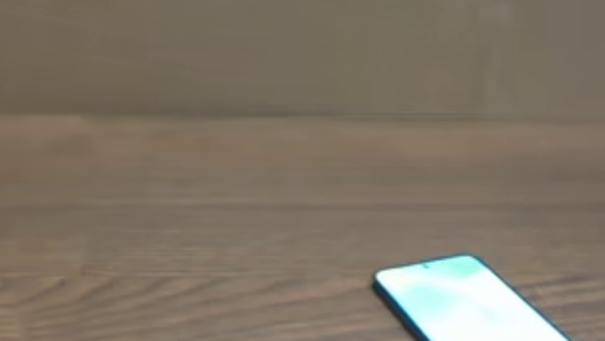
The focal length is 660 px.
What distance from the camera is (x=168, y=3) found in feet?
1.90

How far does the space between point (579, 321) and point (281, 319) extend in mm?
176

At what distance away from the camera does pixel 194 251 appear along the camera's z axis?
42.3cm

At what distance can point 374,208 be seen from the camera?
1.633ft

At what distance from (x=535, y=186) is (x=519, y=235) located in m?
0.09

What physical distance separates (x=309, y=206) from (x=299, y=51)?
0.19 m

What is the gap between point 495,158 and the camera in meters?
0.60

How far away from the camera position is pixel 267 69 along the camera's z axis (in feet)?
2.04

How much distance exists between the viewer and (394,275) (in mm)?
408

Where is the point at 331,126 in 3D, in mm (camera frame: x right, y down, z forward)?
(25, -41, 627)

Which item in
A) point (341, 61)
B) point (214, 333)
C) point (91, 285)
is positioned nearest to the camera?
point (214, 333)

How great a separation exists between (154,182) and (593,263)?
0.31 m

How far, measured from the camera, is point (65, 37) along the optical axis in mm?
576

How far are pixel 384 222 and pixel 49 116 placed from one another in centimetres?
32.3

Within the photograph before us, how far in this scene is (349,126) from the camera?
631 millimetres

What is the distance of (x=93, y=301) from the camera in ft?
1.20

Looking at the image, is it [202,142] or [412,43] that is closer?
[202,142]

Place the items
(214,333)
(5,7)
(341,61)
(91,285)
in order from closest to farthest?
(214,333) → (91,285) → (5,7) → (341,61)

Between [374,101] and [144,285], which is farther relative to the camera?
[374,101]

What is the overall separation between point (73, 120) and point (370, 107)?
0.930 feet

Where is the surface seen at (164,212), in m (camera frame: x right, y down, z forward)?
(-0.099, 0.030, 0.460)

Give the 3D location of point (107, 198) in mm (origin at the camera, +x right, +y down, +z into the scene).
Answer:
(-144, 21, 468)

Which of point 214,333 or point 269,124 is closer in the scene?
point 214,333
